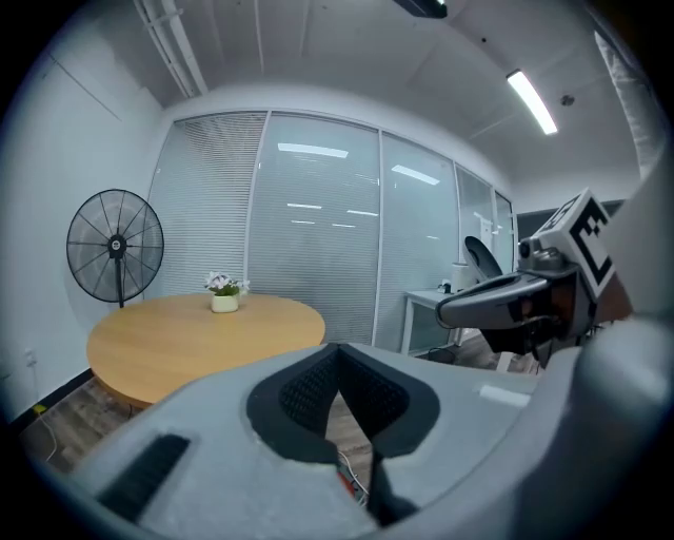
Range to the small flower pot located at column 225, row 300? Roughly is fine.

I'd say 0.6 meters.

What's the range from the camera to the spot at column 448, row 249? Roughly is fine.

Around 1.6 meters.

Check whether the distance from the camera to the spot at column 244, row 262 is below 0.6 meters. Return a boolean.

False

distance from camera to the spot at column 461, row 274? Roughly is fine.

Roughly 1.2 meters from the viewpoint.

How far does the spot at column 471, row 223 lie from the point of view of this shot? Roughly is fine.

Maybe 1.7 meters.

